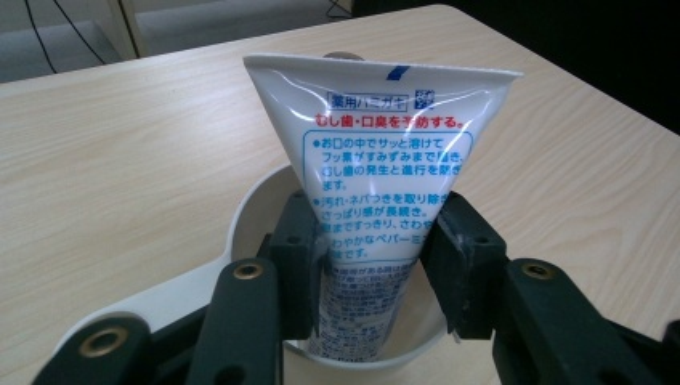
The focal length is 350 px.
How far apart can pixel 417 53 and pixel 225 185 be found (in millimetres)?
274

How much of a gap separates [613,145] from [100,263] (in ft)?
1.403

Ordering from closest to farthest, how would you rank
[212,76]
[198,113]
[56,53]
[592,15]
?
1. [198,113]
2. [212,76]
3. [592,15]
4. [56,53]

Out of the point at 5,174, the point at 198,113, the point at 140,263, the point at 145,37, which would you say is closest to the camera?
the point at 140,263

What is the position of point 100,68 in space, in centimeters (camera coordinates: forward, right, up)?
(30.0, -20.9, 10.9)

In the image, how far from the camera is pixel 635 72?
2.169 ft

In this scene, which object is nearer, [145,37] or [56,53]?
[56,53]

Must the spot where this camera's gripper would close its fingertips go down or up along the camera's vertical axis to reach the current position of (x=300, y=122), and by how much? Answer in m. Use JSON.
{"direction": "up", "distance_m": 0.024}

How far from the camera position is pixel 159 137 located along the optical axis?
0.258m

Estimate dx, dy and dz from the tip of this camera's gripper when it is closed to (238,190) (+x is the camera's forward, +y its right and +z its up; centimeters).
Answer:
(12.4, -7.9, 0.9)

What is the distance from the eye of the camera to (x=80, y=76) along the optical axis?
0.290m

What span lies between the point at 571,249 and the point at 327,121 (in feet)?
0.786

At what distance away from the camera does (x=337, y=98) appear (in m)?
0.078

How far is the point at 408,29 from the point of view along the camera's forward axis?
1.409 feet

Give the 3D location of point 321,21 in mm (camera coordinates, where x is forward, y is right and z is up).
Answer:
(1840, -99, 908)

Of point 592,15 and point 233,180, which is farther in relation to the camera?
point 592,15

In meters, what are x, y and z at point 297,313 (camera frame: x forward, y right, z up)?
(0.076, -0.009, -0.027)

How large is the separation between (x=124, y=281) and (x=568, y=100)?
0.435 meters

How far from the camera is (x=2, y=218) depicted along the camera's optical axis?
0.657 feet

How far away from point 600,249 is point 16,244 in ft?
1.213

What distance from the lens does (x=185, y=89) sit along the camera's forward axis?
0.298 m

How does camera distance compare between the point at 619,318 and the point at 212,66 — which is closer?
the point at 619,318

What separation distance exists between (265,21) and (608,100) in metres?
1.709

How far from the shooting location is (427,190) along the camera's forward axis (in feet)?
0.276

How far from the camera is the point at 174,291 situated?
72 millimetres

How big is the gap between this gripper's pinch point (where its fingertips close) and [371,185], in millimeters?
32

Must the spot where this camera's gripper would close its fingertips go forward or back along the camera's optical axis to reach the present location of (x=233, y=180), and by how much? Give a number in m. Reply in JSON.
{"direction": "forward", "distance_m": 0.128}
